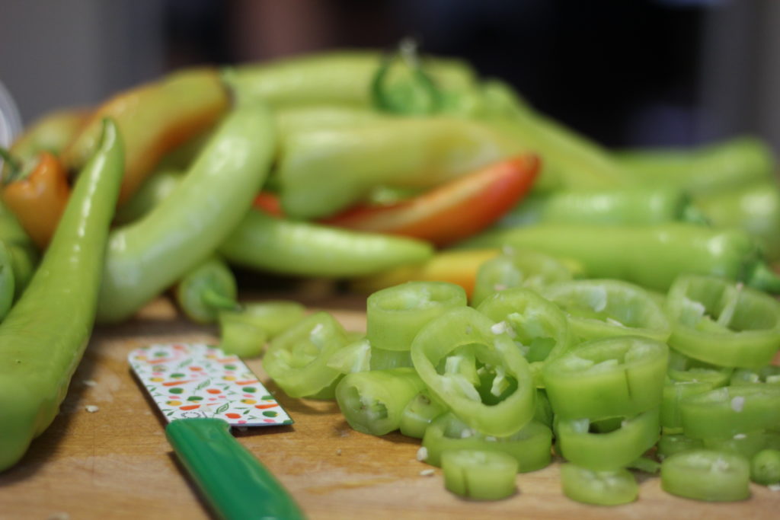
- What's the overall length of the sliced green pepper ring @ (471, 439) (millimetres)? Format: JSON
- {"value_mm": 41}
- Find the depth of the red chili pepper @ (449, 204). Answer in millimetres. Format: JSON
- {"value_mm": 569}
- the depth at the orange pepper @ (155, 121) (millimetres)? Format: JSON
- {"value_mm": 552}
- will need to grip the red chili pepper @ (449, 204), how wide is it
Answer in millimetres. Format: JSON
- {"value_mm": 26}
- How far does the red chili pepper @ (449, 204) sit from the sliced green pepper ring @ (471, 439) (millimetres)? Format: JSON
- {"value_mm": 188}
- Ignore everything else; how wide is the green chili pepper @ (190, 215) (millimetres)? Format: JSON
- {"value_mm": 29}
